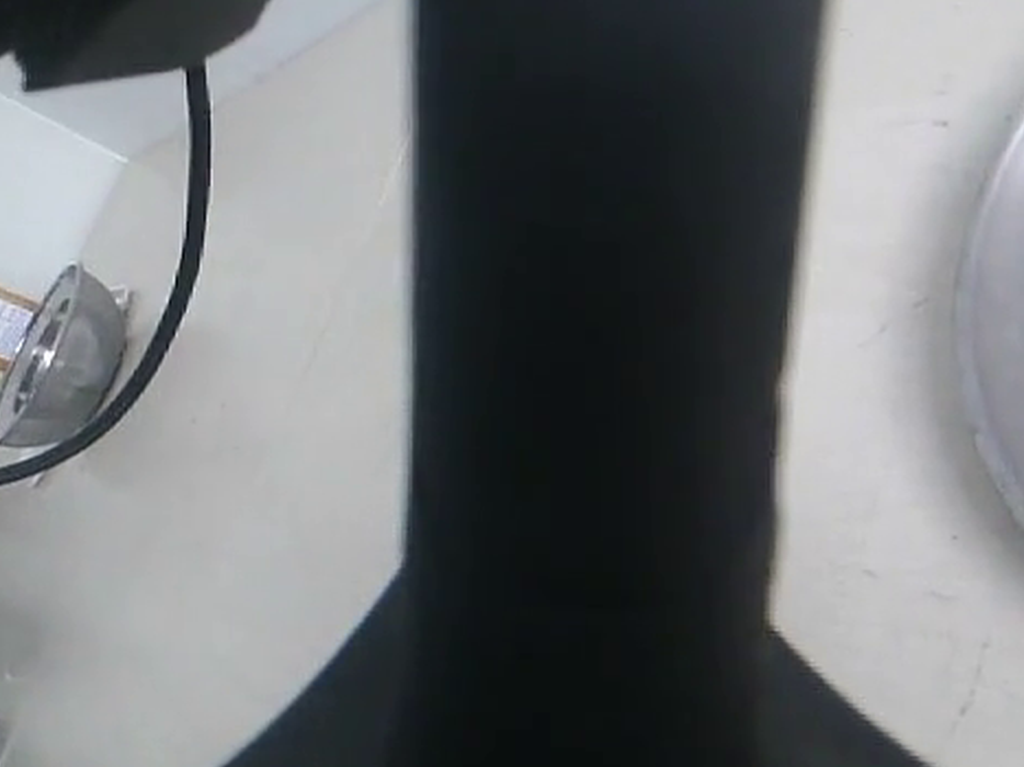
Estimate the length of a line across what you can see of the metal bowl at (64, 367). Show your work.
Real size ~ 16.8 cm
Edge pixels: (25, 445), (104, 288)
Size in pixels = sqrt((104 - 25)**2 + (445 - 288)**2) = 176 px
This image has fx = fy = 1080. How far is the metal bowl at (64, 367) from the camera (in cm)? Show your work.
Depth = focal length * real size / size in pixels = 1080 * 16.8 / 176 = 103.1 cm
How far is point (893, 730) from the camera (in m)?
0.247
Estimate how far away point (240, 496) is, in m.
0.644
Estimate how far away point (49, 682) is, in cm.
79.1
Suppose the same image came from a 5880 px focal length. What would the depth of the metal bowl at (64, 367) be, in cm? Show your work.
Depth = focal length * real size / size in pixels = 5880 * 16.8 / 176 = 561.3 cm
